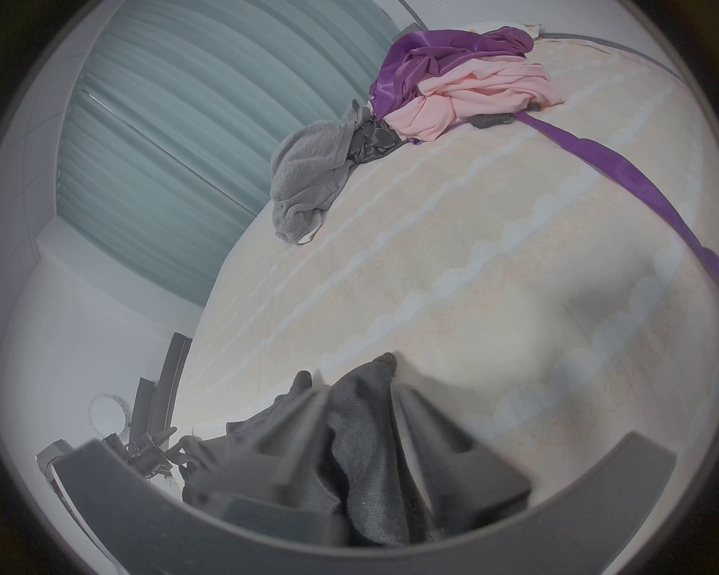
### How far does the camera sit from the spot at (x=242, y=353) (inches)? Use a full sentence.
The spot at (x=242, y=353) appears at a camera distance of 10.7 in.

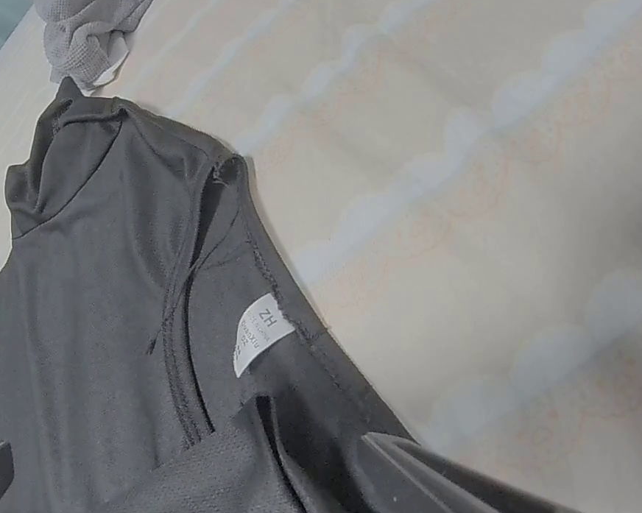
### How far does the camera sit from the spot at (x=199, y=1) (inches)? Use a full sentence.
The spot at (x=199, y=1) appears at a camera distance of 10.5 in.

